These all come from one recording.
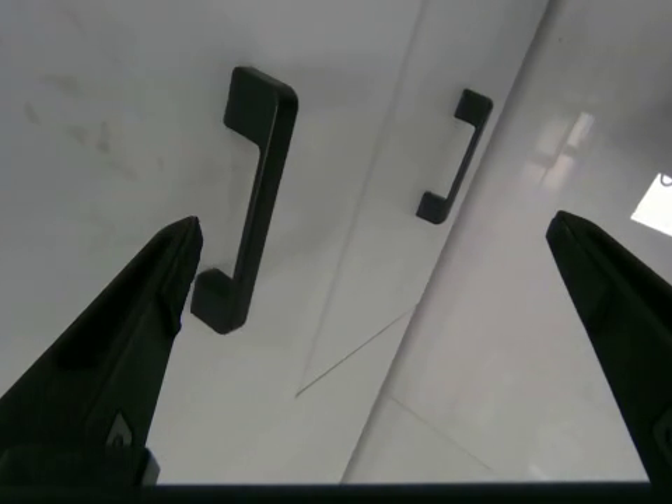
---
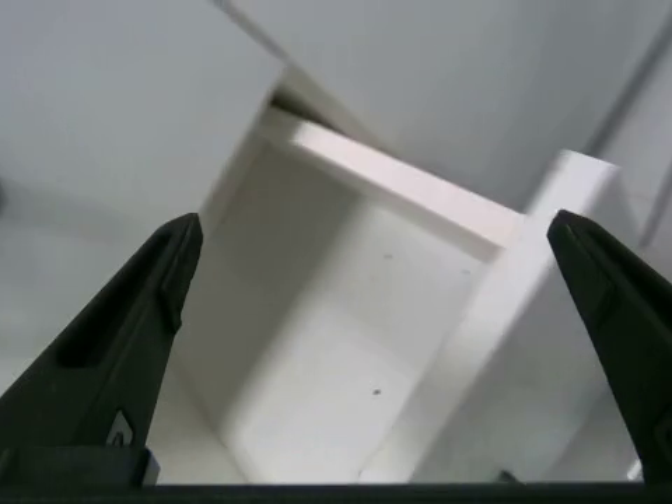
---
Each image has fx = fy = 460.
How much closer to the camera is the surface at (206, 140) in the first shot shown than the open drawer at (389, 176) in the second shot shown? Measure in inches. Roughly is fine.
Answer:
5 inches
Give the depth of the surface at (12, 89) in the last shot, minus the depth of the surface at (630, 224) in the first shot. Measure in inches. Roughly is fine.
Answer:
-9 inches
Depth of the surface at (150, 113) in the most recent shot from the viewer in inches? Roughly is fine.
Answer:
10 inches
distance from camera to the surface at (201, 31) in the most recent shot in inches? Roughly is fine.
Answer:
10 inches
